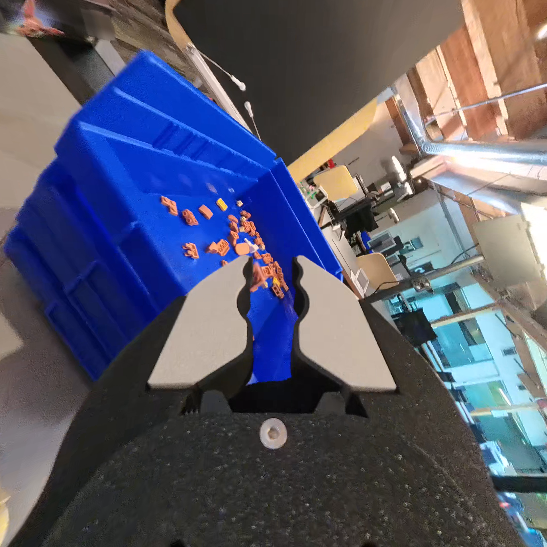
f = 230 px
Find the depth of the spot at <310, 4>. [inches]
Answer: Roughly 14.0 inches.
Judging by depth only, is the spot at <494, 143> nearer to the viewer than the spot at <344, 115>? Return a boolean.
Answer: False
What depth would a depth sensor at the camera report for the spot at <359, 213> in inches?
Answer: Its depth is about 130.0 inches.
In this photo, does the spot at <60, 344> lie less than 20 inches from the point the shot was taken from? Return a boolean.
Answer: True
hey which is further back, the spot at <55, 420> or the spot at <101, 289>
Answer: The spot at <55, 420> is the more distant one.
distance the spot at <359, 213> and the spot at <344, 115>
[inches]
Answer: Just about 123.8 inches.
